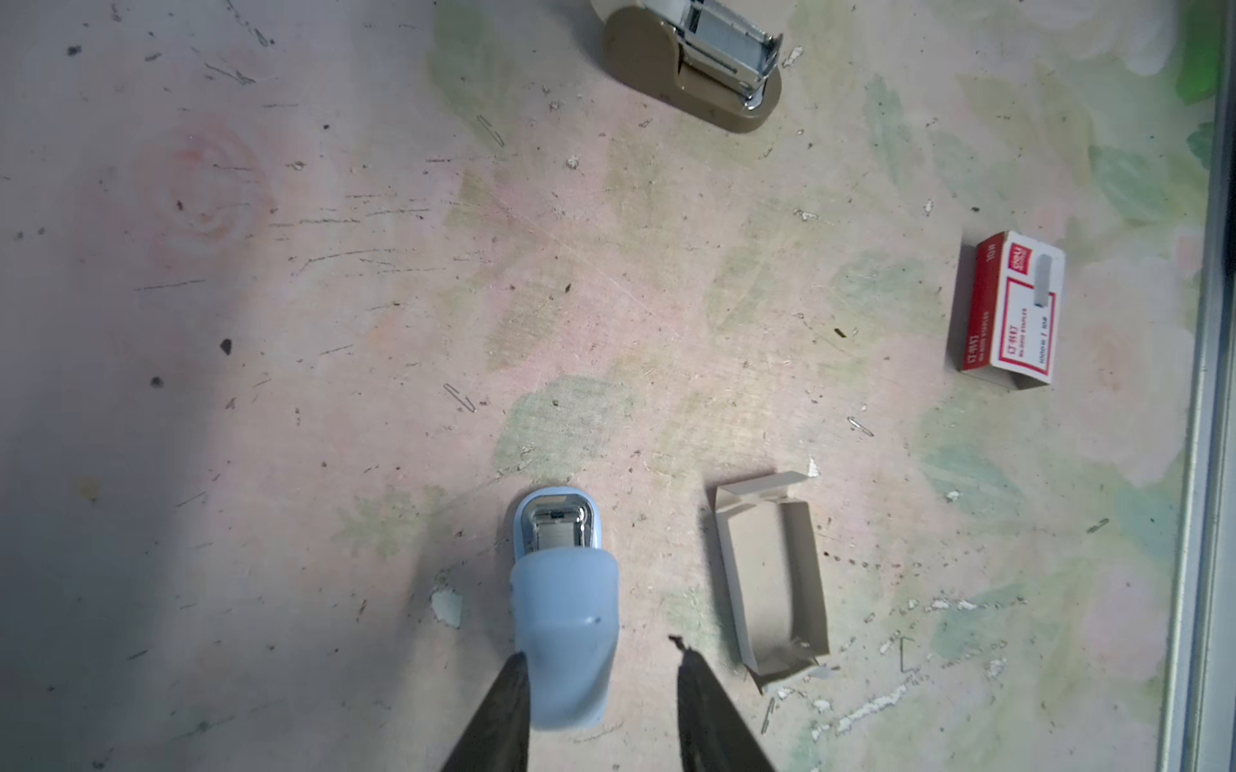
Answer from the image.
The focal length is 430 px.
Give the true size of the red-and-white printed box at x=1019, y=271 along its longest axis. 5.2 centimetres
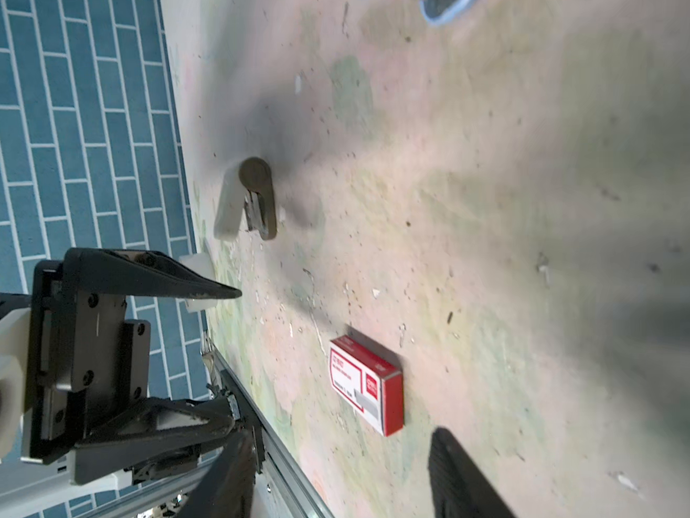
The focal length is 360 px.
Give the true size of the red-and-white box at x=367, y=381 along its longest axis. 5.4 centimetres
